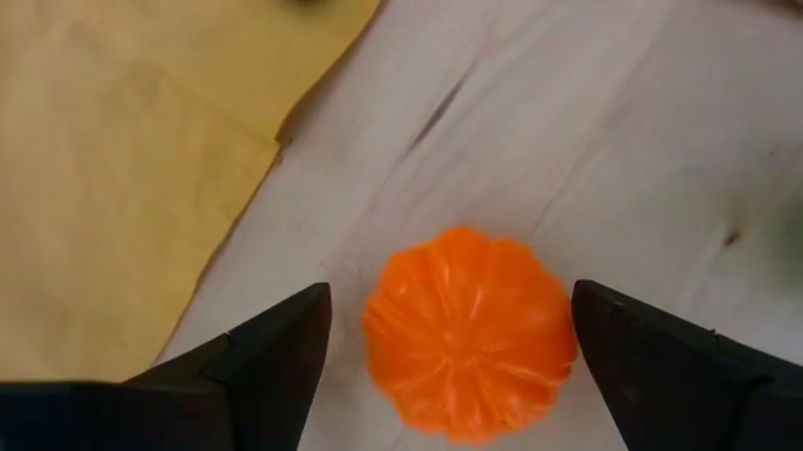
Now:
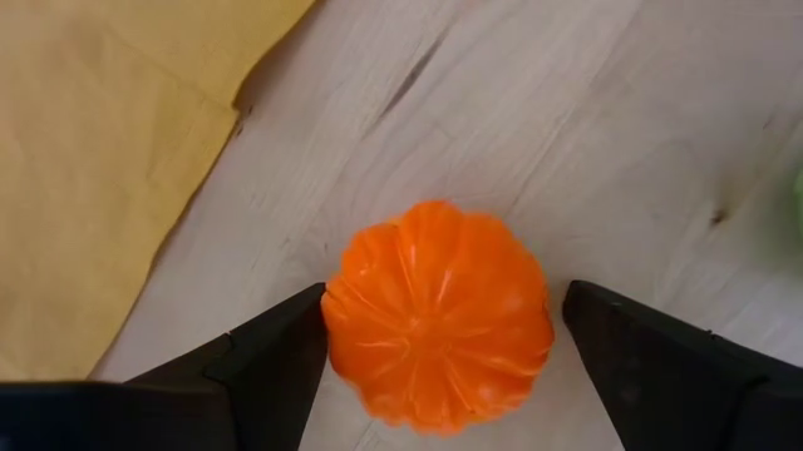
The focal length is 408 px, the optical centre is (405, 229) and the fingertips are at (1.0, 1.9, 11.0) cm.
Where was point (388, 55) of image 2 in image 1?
[415, 94]
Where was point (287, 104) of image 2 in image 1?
[324, 138]
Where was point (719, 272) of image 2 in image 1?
[733, 290]
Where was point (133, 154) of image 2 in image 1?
[182, 183]
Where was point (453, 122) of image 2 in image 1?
[477, 153]
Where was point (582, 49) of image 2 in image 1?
[595, 88]
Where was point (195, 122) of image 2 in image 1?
[239, 153]
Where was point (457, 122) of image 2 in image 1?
[481, 153]
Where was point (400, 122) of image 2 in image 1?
[428, 154]
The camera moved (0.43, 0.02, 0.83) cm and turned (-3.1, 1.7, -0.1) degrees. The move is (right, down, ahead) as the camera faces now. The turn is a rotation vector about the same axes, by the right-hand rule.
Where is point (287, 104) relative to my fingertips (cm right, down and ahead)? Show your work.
Same point in image 1: (324, 138)
Lens distortion: small
Corrected for the turn = (324, 138) rotated by (3.1, -1.7, 0.1) degrees = (310, 114)
Parallax in x = 310 − 287 = 23 px
Pixels from centre = 310 − 405 = -95 px
Depth = (focal length × move right − pixels from centre × move ahead) ÷ parallax = (408 × 0.43 − (-95) × 0.83) ÷ 23 = (175.44 − (-78.85)) ÷ 23 = 254.29 ÷ 23 = 11.1 cm
Right of the camera = (x − centre x) × depth ÷ focal length = (287 − 405) × 11.1 ÷ 408 = -3.2 cm
Down from the camera = (y − centre y) × depth ÷ focal length = (104 − 229) × 11.1 ÷ 408 = -3.4 cm
From the fingertips = (right, down, depth) − fingertips = (-3.2, -3.4, 11.1) − (1.0, 1.9, 11.0) = (-4.2, -5.3, 0.1) cm
If I closed now, would that point be between the fingertips? no
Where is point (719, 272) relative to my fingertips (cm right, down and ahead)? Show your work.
Same point in image 1: (733, 290)
Lens distortion: small
Corrected for the turn = (733, 290) rotated by (3.1, -1.7, 0.1) degrees = (711, 267)
Parallax in x = 711 − 719 = -8 px, too small to triangulate
Depth by eye ≈ 9.4 cm
Right of the camera = (x − centre x) × depth ÷ focal length = (719 − 405) × 9.4 ÷ 408 = 7.2 cm
Down from the camera = (y − centre y) × depth ÷ focal length = (272 − 229) × 9.4 ÷ 408 = 1.0 cm
From the fingertips = (right, down, depth) − fingertips = (7.2, 1.0, 9.4) − (1.0, 1.9, 11.0) = (6.2, -0.9, -1.6) cm
If I closed now, would that point be between the fingertips? no
